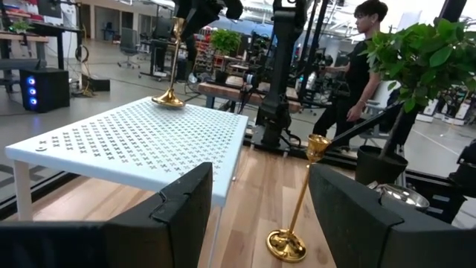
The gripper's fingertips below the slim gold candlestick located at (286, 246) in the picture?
no

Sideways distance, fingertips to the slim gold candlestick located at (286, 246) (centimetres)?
6.5 cm right

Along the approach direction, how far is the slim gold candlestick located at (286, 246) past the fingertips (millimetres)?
206 mm

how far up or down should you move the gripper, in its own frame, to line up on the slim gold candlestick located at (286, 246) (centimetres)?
24.3 cm down

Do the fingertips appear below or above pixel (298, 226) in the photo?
above

